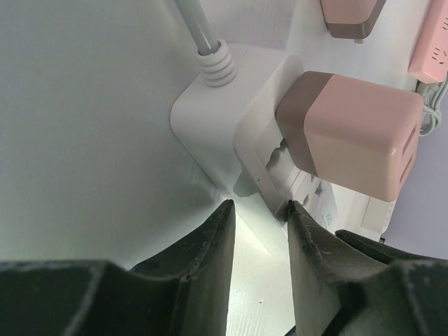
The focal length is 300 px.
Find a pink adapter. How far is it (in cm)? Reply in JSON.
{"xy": [348, 119], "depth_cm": 10.3}
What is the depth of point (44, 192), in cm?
8.4
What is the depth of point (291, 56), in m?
0.112
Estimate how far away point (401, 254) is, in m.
0.156
